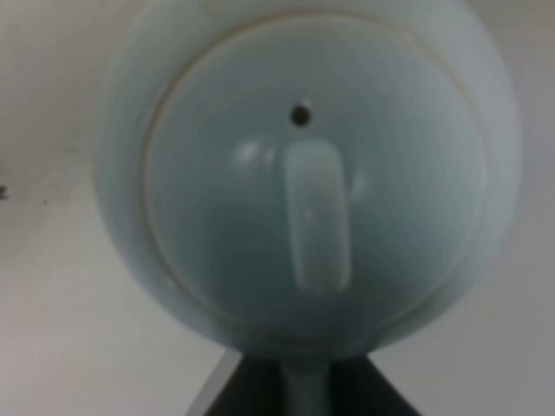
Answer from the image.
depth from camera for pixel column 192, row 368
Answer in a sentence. The estimated depth of pixel column 192, row 368 from the camera is 0.419 m.
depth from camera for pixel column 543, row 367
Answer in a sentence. The estimated depth of pixel column 543, row 367 from the camera is 0.334 m.
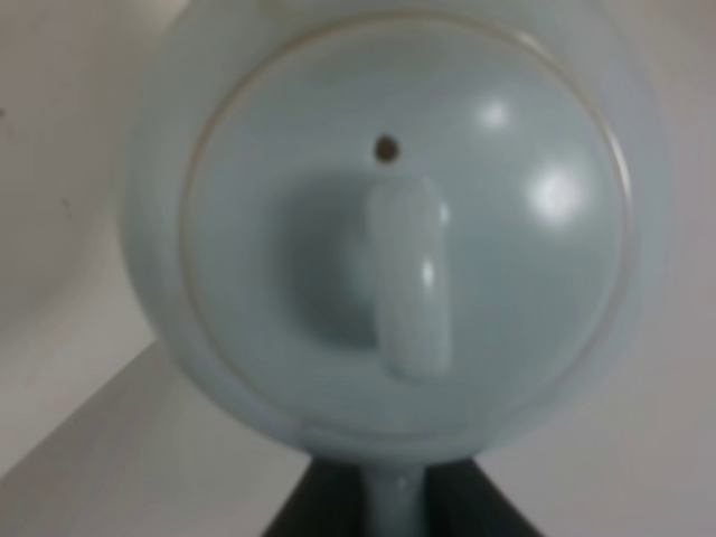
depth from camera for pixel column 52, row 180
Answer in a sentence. The estimated depth of pixel column 52, row 180 from the camera is 0.193 m.
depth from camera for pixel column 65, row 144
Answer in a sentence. The estimated depth of pixel column 65, row 144 from the camera is 0.188 m.
